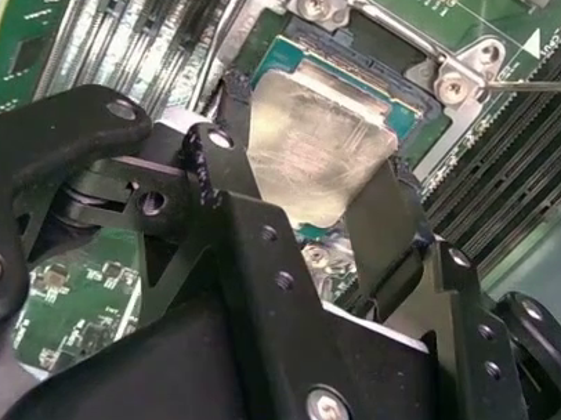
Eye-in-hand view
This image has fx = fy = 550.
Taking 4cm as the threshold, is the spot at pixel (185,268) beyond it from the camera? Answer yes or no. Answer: Yes
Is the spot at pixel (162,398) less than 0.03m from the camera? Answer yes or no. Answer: No
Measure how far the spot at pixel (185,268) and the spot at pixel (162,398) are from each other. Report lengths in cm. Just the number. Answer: 3.5
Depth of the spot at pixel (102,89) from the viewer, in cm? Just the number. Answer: 10.7
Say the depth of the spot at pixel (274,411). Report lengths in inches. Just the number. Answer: 2.4
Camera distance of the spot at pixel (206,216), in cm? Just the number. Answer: 9.4
